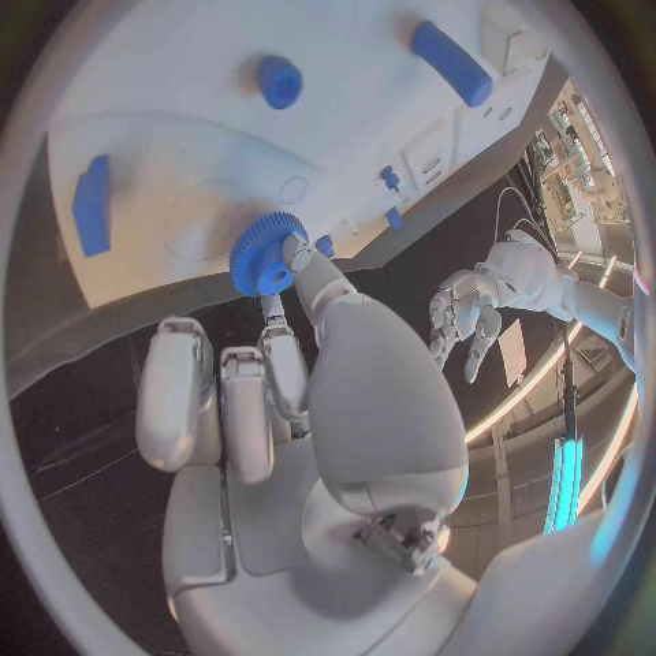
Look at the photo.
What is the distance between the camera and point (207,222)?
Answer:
I'd estimate 101 millimetres.
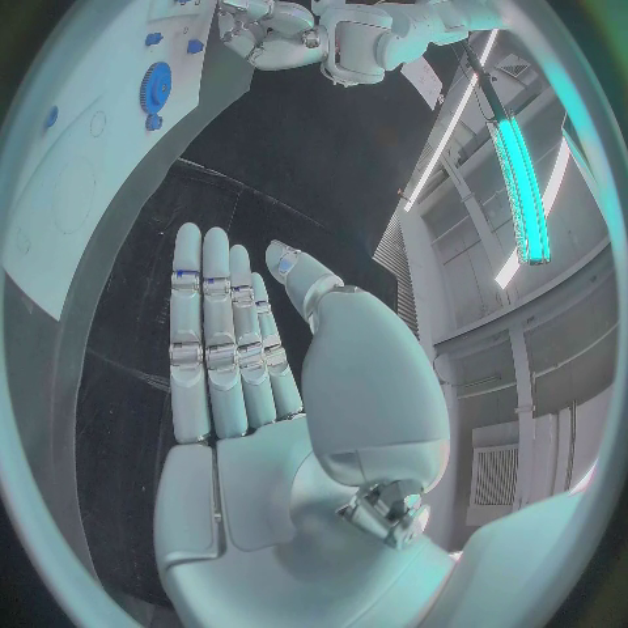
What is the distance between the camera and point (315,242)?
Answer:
I'd estimate 959 millimetres.
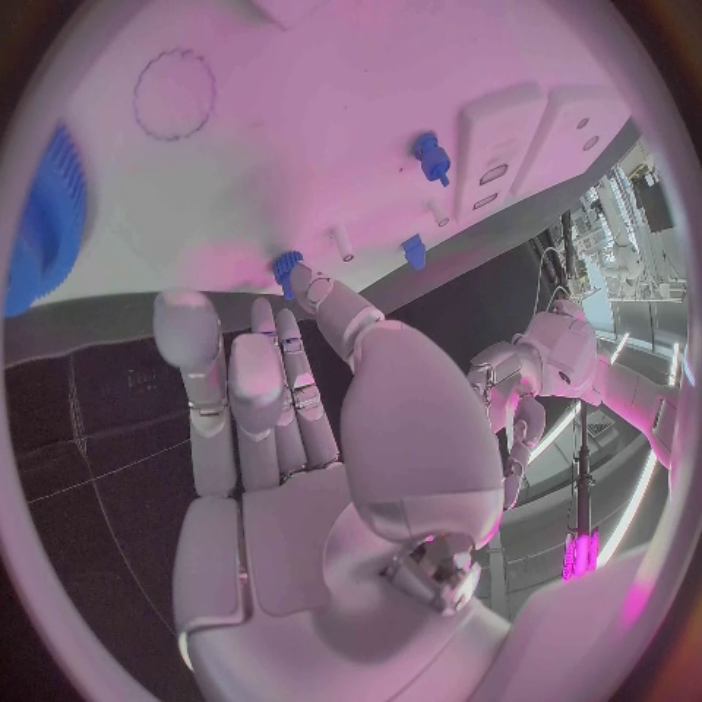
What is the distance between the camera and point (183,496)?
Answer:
I'd estimate 378 millimetres.
